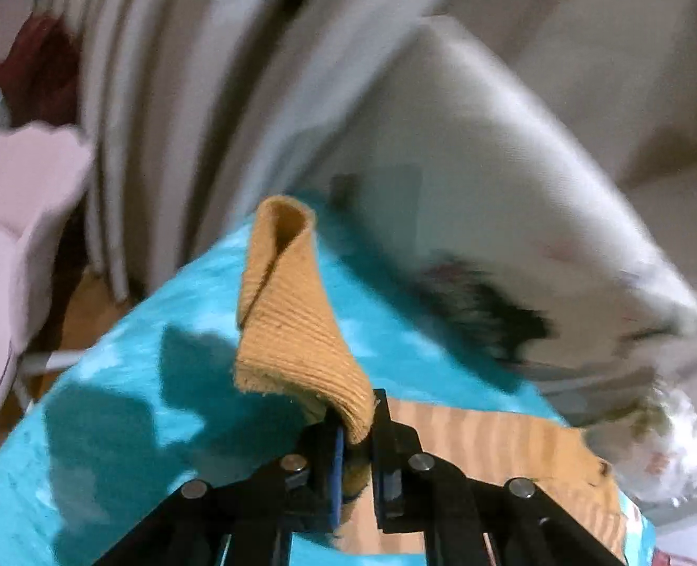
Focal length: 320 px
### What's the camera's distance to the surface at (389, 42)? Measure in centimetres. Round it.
20 centimetres

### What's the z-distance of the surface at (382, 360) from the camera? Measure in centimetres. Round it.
30 centimetres

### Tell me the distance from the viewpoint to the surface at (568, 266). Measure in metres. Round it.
0.20 metres

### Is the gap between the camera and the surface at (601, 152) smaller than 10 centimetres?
no

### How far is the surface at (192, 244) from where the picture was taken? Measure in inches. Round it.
20 inches

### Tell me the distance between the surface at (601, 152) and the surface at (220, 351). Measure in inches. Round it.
15 inches

